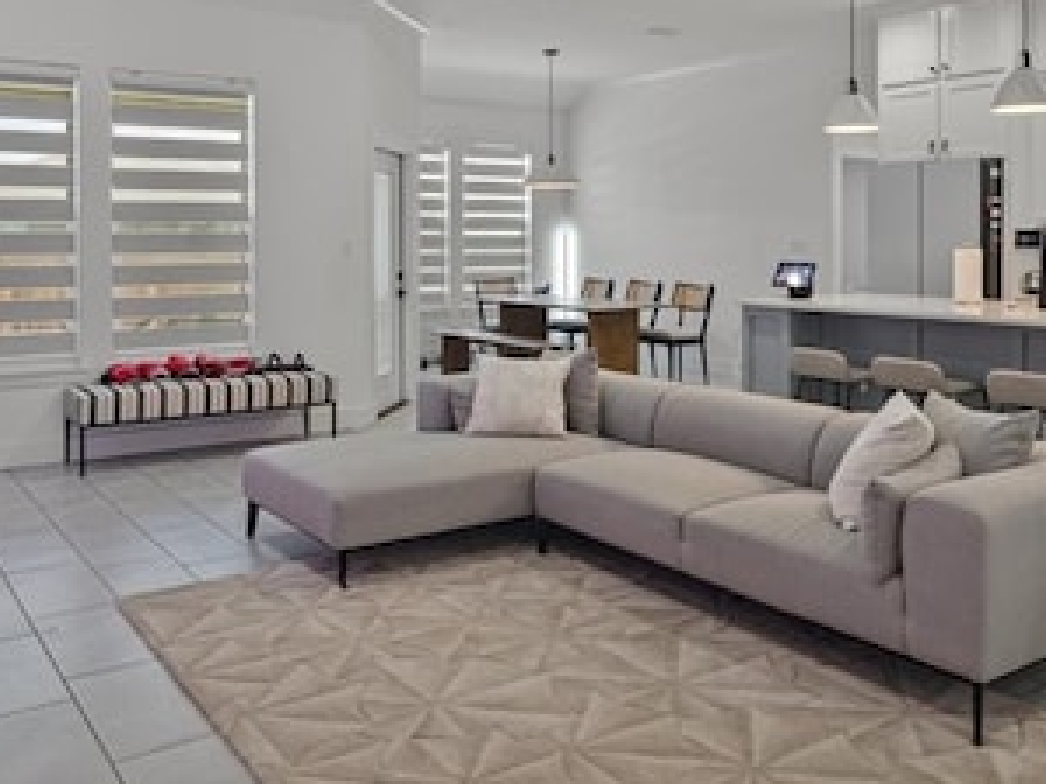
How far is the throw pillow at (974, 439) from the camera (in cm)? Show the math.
Opposite edges: (922, 408), (1040, 431)
Physical size ≈ 36.8 cm
Apparent size = √((1040 − 922)² + (431 − 408)²) = 120 px
Focal length ≈ 1080 px
Depth = focal length × physical size ÷ apparent size = 1080 × 36.8 ÷ 120 = 331.2 cm
